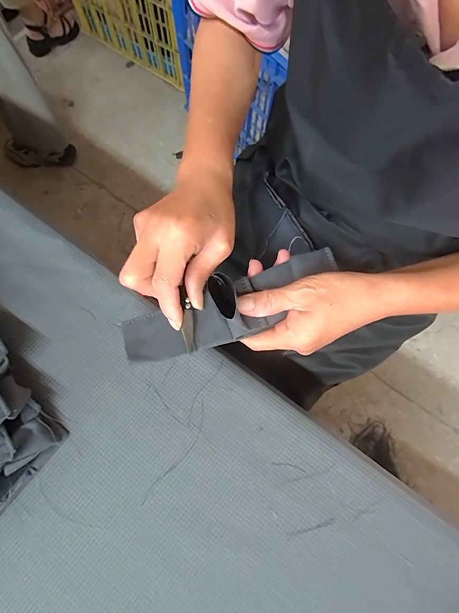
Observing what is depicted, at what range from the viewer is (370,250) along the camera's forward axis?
332 millimetres

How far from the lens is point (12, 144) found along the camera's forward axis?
120.6 centimetres

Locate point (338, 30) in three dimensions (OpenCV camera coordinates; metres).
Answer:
(0.059, -0.149, 0.173)

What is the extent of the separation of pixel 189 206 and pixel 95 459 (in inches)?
9.13

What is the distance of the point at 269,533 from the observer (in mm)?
272

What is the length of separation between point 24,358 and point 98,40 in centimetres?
168.0

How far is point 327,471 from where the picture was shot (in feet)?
0.934

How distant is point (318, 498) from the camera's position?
279mm

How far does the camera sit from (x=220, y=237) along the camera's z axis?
0.787ft

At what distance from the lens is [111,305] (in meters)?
0.323

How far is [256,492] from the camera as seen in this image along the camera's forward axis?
11.07 inches

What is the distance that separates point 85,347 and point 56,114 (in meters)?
1.384

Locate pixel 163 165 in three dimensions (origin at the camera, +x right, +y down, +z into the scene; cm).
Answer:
(-27.2, -58.0, 131.5)

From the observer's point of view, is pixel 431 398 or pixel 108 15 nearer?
pixel 431 398

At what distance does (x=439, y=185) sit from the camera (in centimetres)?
19.7

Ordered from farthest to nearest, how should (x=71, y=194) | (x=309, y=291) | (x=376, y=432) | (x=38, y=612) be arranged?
(x=71, y=194), (x=376, y=432), (x=38, y=612), (x=309, y=291)

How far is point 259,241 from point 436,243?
6.92 inches

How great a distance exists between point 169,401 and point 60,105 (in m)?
1.501

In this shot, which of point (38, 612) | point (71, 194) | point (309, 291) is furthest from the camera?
point (71, 194)

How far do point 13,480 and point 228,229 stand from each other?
0.890 feet

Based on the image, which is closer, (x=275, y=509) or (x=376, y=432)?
(x=275, y=509)

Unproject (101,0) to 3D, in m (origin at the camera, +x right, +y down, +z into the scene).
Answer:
(-0.489, -1.166, 1.223)

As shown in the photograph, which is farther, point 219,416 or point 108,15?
point 108,15
